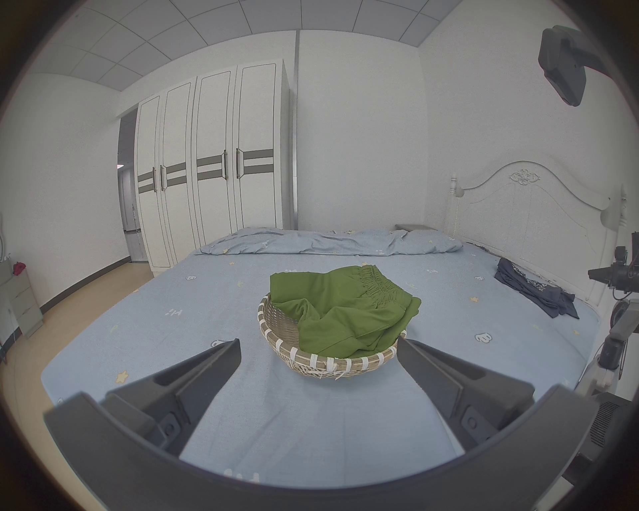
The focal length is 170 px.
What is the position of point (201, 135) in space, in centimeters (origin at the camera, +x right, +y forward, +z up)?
(-98.7, 108.2, 100.9)

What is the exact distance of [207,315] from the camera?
1.304 ft

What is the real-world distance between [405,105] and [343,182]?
4.021 ft

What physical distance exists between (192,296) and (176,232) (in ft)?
4.372

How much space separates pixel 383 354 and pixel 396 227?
1.878 meters

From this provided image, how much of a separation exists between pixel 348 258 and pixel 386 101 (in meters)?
1.954

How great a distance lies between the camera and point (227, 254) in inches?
34.67

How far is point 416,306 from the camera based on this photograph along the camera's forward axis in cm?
28.6

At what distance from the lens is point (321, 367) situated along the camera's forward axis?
0.196 meters

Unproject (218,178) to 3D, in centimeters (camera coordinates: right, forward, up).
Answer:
(-82.7, 121.7, 63.7)

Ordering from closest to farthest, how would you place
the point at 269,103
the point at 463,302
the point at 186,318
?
1. the point at 186,318
2. the point at 463,302
3. the point at 269,103

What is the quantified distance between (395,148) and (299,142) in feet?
3.478

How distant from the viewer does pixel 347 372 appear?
0.652 ft

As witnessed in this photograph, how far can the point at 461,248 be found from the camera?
1.010m

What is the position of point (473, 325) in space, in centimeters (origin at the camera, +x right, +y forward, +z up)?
(40.2, 33.9, -18.3)

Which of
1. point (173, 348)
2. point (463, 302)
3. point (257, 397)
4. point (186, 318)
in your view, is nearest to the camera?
point (257, 397)

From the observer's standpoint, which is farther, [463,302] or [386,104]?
[386,104]

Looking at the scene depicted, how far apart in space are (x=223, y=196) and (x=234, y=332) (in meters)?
1.284

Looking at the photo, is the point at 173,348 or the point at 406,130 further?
the point at 406,130

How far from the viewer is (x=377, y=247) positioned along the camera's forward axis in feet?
2.948

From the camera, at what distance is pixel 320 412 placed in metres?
0.197

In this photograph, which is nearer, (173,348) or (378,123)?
(173,348)

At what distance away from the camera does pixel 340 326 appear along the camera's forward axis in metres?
0.272
